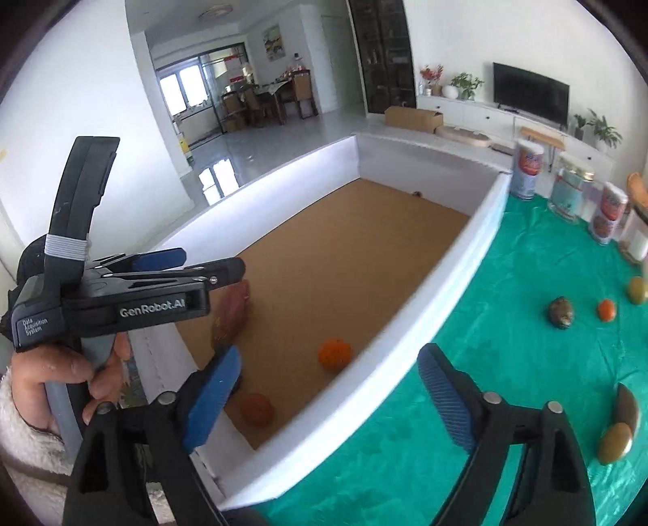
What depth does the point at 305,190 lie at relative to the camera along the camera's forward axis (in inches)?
16.28

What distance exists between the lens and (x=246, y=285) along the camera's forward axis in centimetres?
29.8

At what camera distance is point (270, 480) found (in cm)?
10.1

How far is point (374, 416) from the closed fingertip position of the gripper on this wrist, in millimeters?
107

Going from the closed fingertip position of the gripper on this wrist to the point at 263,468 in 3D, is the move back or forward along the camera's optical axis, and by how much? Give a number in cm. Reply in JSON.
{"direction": "back", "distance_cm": 3.6}

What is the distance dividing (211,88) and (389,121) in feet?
12.02

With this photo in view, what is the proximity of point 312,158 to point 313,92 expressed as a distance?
416.5 cm

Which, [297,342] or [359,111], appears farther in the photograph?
[359,111]

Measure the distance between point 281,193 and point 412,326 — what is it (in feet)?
1.07

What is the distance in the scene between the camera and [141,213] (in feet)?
4.92

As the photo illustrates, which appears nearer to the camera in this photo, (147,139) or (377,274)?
(377,274)

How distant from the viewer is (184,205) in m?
1.77

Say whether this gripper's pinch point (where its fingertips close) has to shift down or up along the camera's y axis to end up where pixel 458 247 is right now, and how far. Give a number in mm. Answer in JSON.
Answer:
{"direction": "up", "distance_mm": 60}

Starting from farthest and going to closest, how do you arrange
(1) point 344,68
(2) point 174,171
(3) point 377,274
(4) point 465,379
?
(1) point 344,68 > (2) point 174,171 > (3) point 377,274 > (4) point 465,379

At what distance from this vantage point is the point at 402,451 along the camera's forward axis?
16.1 centimetres

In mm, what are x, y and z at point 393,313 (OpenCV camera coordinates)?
(66, 35, 244)

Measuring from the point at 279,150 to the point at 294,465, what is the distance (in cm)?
285.2

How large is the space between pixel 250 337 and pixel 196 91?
17.780ft

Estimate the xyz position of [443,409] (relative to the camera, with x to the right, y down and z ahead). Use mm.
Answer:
(43, 48, 76)

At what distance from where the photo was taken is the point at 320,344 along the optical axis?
23.3cm

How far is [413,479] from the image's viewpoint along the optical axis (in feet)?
0.47

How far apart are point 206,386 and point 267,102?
4.66 meters

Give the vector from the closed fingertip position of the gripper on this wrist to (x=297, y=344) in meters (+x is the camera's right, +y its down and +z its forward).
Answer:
(-0.030, 0.028, 0.107)

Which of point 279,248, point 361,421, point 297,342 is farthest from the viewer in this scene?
point 279,248

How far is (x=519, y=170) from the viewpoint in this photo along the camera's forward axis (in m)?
0.35

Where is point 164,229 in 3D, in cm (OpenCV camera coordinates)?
(-135.0, -40.9, 171.9)
